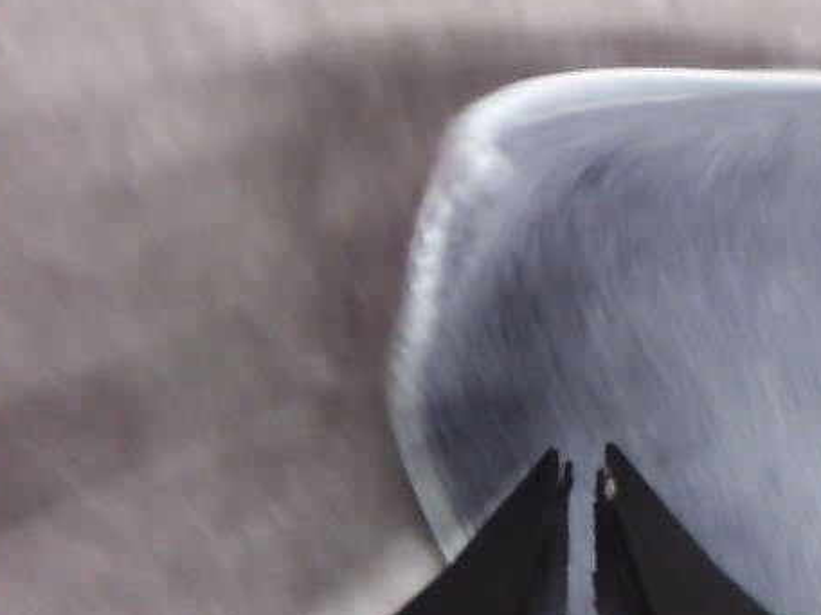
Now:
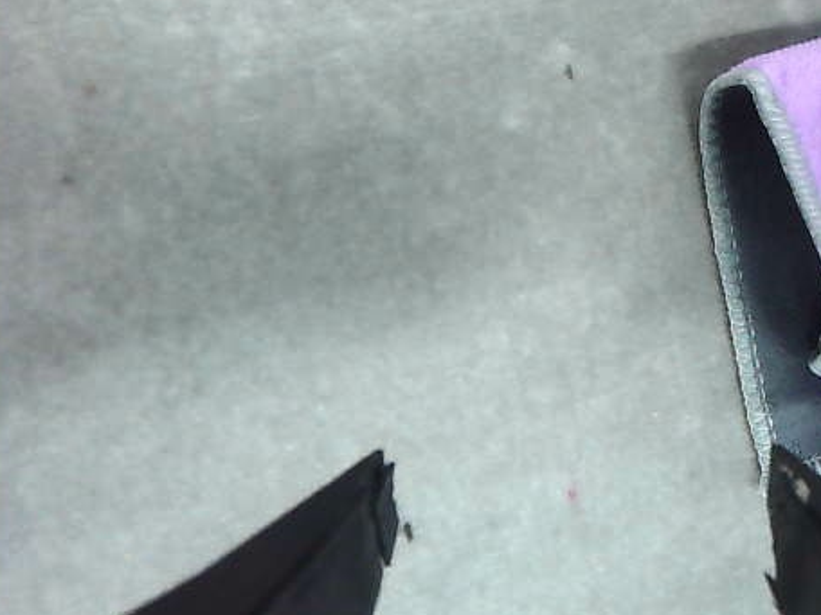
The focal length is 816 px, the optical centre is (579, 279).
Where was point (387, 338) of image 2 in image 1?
out of view
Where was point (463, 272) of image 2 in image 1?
out of view
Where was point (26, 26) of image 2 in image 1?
out of view
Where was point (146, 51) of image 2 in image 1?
out of view
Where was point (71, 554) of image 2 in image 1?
out of view
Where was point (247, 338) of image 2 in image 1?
out of view
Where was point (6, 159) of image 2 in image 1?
out of view
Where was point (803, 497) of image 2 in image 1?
on the gripper
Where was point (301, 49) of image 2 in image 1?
out of view
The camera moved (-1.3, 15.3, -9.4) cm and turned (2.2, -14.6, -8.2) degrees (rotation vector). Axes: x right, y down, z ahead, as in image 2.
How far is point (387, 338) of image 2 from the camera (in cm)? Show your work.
In image 1: out of view, so can't triangulate
Estimated depth ≈ 20.5 cm
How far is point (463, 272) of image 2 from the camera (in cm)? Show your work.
In image 1: out of view, so can't triangulate
Estimated depth ≈ 21.1 cm
